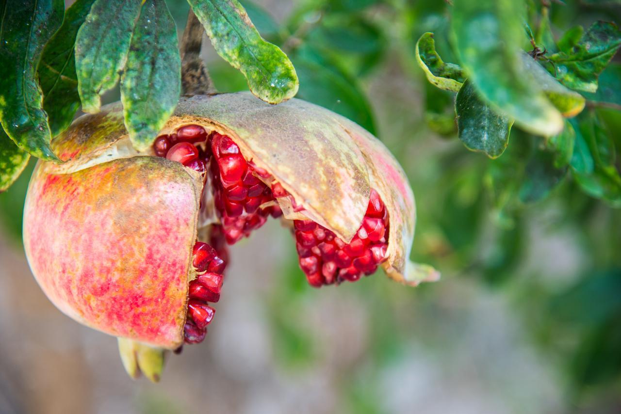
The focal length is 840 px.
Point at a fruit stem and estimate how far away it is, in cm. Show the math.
Location: (194, 60)
Endpoints: (190, 8), (197, 94)
Size in the image = √((197 − 190)² + (94 − 8)²) = 86 px
True size ≈ 2.5 cm
Distance from the camera = focal length × true size ÷ size in the image = 840 × 2.5 ÷ 86 = 24.4 cm
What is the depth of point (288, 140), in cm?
21.5
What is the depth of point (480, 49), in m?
0.175
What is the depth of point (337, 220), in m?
0.214
